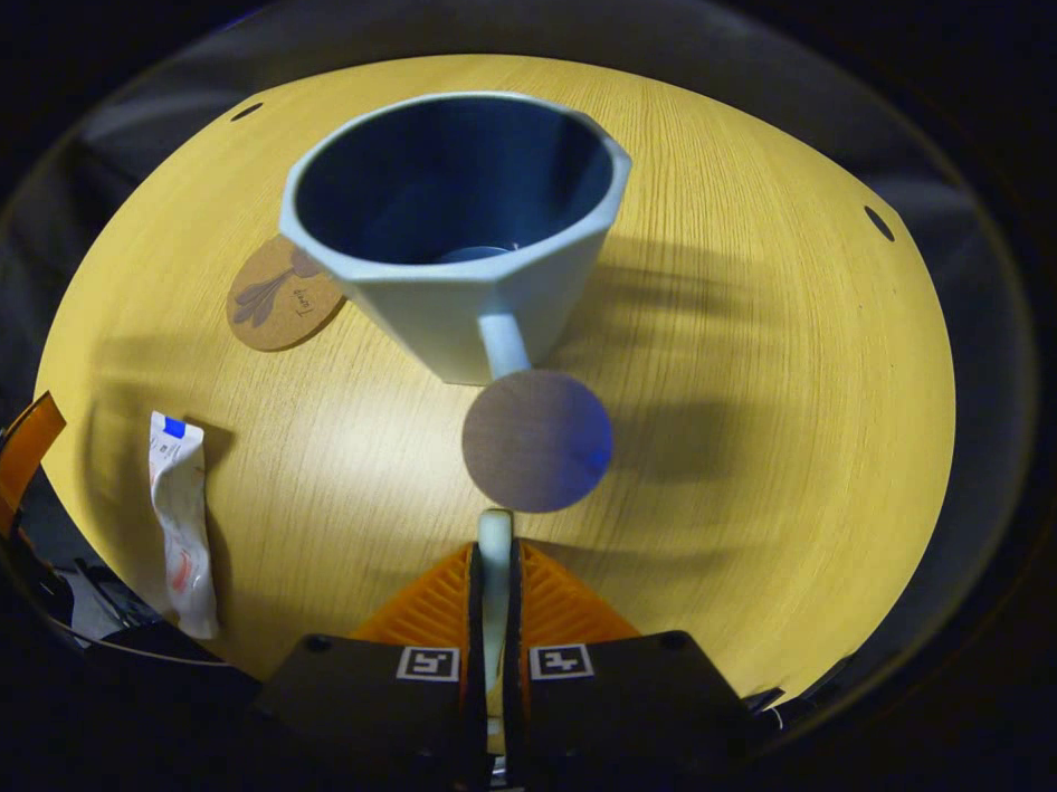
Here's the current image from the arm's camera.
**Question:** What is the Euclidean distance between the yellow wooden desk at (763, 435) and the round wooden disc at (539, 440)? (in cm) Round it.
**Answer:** 14cm.

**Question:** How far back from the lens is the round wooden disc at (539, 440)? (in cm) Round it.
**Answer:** 4cm.

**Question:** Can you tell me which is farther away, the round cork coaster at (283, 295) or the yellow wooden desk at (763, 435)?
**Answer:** The round cork coaster.

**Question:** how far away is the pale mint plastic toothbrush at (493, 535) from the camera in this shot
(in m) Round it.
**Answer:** 0.12m.

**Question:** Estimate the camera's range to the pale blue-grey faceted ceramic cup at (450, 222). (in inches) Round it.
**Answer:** 4in.

